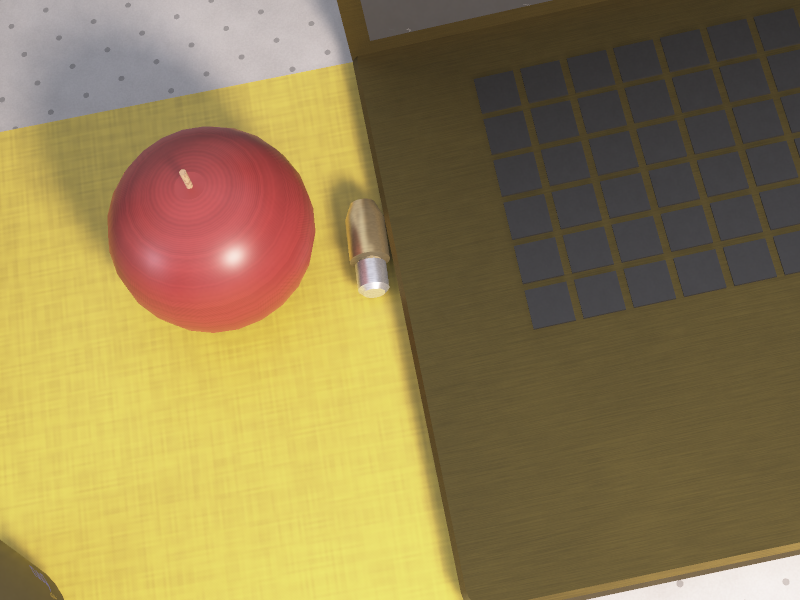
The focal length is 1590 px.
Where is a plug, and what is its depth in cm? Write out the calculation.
Pixel: (368, 247)
Edges: (361, 199), (375, 297)
Size in pixels = sqrt((375 - 361)**2 + (297 - 199)**2) = 99 px
Actual size ~ 4.0 cm
Distance = focal length * actual size / size in pixels = 1590 * 4.0 / 99 = 64.2 cm
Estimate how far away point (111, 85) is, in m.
0.670
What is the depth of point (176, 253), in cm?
56.0
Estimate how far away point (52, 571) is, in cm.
58.7
